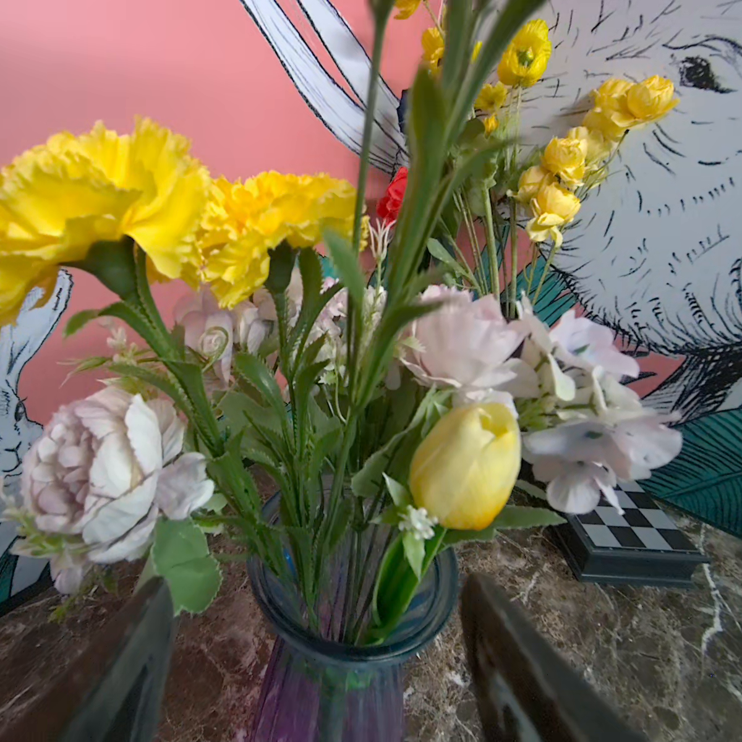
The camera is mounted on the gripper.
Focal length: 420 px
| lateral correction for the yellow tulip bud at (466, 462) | Right. |
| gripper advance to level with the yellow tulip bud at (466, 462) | 44 mm. |
